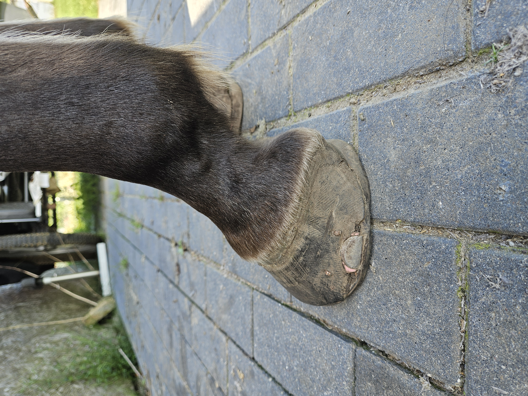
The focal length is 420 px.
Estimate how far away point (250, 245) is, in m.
0.343
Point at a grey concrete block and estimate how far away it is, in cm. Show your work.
Position in the image: (405, 302)
Opposite edges: (374, 231), (448, 383)
Size in pixels = sqrt((448 - 374)^2 + (383 - 231)^2) = 169 px
Physical size ≈ 13.0 cm
Depth = focal length * physical size / size in pixels = 420 * 13.0 / 169 = 32.3 cm
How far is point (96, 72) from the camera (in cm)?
32.5
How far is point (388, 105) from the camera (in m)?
0.330
